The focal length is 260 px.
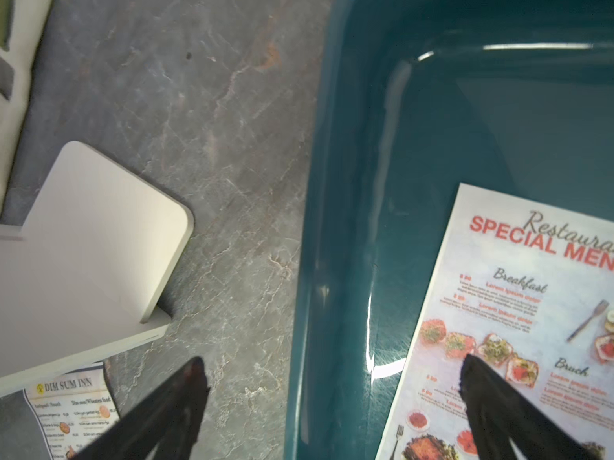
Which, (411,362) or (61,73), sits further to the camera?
(61,73)

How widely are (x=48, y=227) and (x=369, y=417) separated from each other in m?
0.323

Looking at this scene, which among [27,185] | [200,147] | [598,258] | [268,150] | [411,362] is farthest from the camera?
[27,185]

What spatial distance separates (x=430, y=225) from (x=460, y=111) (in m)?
0.064

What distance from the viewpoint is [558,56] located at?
124 millimetres

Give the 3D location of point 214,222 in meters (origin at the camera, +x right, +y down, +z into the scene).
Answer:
(-0.072, -0.006, 0.220)

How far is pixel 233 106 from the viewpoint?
20.1cm

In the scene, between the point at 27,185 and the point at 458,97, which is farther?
the point at 27,185

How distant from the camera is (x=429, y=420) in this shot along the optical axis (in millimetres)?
174

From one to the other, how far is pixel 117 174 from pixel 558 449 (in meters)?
0.300

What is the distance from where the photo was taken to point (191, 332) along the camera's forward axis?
24.3 centimetres

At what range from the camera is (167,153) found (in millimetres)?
228

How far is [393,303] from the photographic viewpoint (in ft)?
0.566

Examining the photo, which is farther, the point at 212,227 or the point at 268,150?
the point at 212,227

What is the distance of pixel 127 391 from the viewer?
28.2cm

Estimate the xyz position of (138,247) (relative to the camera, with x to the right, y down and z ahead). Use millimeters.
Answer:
(-145, 14, 246)

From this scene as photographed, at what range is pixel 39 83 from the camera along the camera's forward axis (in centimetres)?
27.0

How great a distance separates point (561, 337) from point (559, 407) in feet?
0.138

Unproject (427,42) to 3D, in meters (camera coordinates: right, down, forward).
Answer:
(0.070, -0.101, 0.143)

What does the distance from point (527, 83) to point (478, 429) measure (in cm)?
15.6

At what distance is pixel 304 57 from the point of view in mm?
177

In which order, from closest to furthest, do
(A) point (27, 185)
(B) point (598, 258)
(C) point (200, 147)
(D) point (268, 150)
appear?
(B) point (598, 258)
(D) point (268, 150)
(C) point (200, 147)
(A) point (27, 185)

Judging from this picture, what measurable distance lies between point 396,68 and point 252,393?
0.250 metres
